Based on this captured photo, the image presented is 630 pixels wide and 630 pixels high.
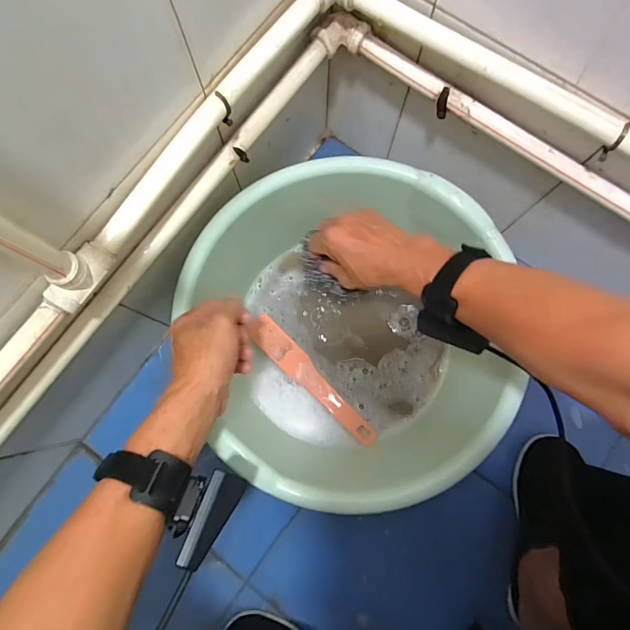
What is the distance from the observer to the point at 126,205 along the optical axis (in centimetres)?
33.5

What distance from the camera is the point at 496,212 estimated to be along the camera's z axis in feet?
1.76

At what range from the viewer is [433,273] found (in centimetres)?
35.2

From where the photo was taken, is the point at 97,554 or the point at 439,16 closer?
the point at 97,554

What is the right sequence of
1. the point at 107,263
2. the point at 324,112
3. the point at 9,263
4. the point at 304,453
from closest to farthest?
the point at 9,263
the point at 107,263
the point at 304,453
the point at 324,112

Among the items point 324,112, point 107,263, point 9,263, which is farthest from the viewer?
point 324,112

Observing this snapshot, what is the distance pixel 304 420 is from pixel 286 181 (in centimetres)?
30.6

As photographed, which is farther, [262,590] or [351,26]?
[262,590]

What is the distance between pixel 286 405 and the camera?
53.9 centimetres

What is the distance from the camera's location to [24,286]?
308 millimetres

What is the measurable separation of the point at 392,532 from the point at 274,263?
0.40 meters

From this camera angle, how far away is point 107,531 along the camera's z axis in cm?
24.8

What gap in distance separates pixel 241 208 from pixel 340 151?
26.2 centimetres

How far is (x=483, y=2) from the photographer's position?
33.6 centimetres

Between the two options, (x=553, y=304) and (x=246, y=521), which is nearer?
(x=553, y=304)

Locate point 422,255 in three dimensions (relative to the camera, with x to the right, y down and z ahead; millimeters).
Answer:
(100, -55, 370)

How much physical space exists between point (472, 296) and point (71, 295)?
1.056 feet

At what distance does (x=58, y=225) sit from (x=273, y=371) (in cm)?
31.5

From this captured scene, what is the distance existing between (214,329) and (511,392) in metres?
0.30

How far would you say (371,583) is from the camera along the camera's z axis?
1.708 ft

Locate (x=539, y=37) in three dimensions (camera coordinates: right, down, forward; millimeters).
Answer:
(188, -232, 333)

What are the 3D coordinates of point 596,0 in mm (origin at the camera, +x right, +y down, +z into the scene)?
(206, -229, 291)

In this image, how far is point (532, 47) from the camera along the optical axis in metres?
0.34
